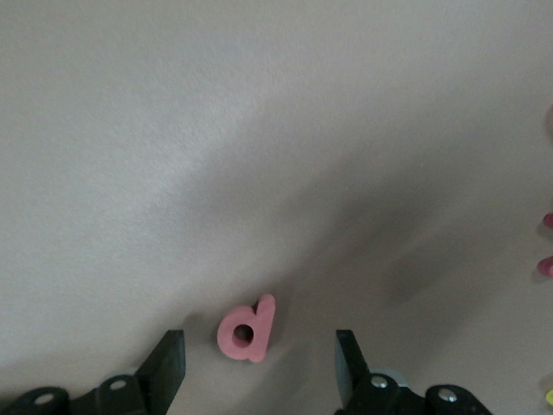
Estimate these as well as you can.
<question>Find the distance between the surface at (139,228) and the surface at (357,85).</question>
<answer>4.9 inches.</answer>
<question>Estimate how far from the lens the surface at (287,388) is.</question>
<answer>7.0 inches.</answer>
<question>Straight-line distance, the surface at (506,164) to the surface at (287,388)?</question>
<answer>6.3 inches.</answer>
<question>distance from camera to the surface at (88,103)?</question>
<answer>6.3 inches.</answer>
<question>If you measured straight from the surface at (9,233) to the surface at (206,371) with a ruler, what would you get?</question>
<answer>4.5 inches.</answer>
